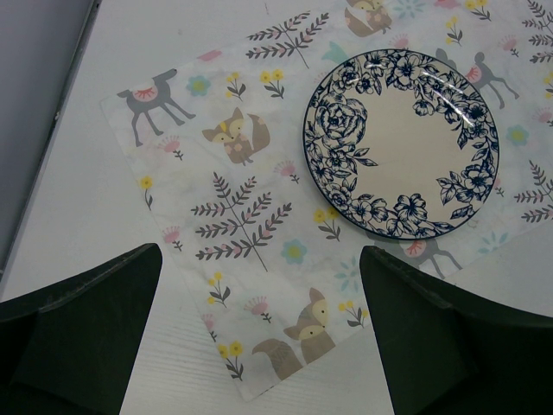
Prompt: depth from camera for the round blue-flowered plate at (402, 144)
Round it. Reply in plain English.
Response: It's about 38 cm away.

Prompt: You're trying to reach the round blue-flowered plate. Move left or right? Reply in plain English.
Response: I'm going with right.

